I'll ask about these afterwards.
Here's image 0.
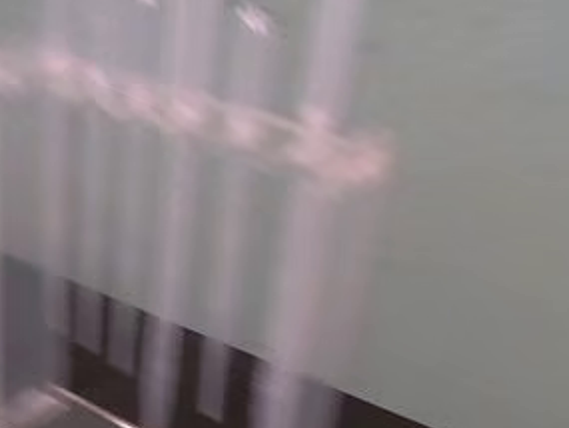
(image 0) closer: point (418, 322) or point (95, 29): Point (95, 29)
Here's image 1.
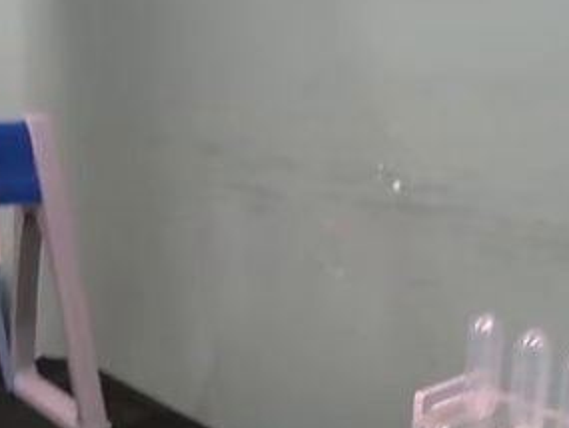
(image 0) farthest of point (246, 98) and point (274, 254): Point (274, 254)
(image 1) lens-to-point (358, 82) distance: 89 centimeters
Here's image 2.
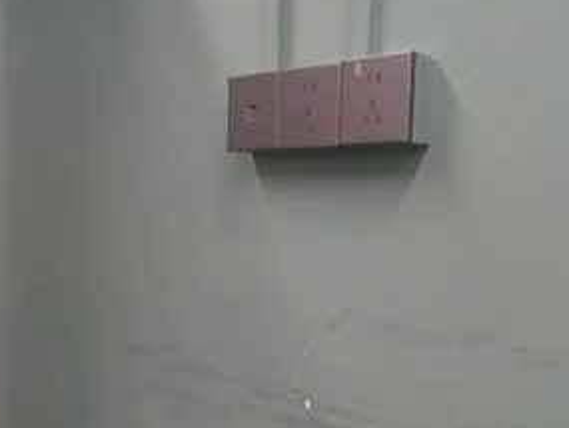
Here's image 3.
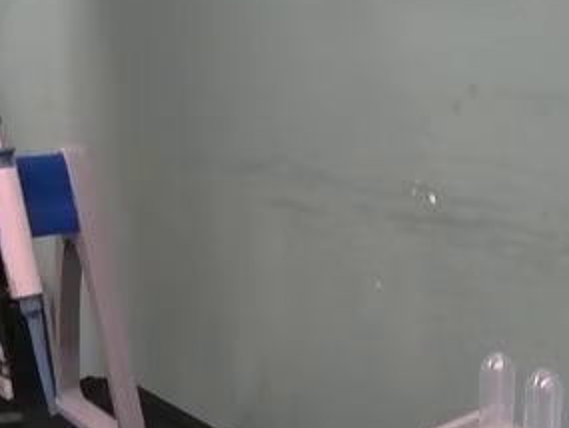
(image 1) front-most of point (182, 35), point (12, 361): Point (12, 361)
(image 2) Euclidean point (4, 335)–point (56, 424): 23 centimeters
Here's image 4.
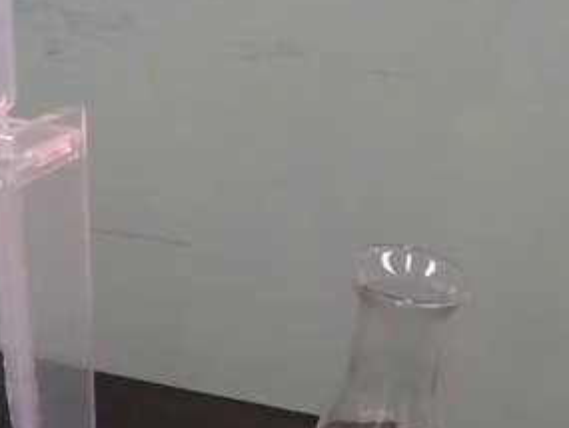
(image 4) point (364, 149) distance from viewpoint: 65 centimeters
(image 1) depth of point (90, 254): 142 centimeters
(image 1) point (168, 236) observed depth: 122 centimeters
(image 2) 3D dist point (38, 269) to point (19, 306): 10 centimeters
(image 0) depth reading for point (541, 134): 63 centimeters
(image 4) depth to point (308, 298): 70 centimeters
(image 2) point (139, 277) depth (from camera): 115 centimeters
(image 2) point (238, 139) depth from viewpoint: 94 centimeters
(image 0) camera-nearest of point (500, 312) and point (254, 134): Point (254, 134)
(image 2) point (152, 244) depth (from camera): 112 centimeters
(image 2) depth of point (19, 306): 140 centimeters
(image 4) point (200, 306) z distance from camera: 74 centimeters
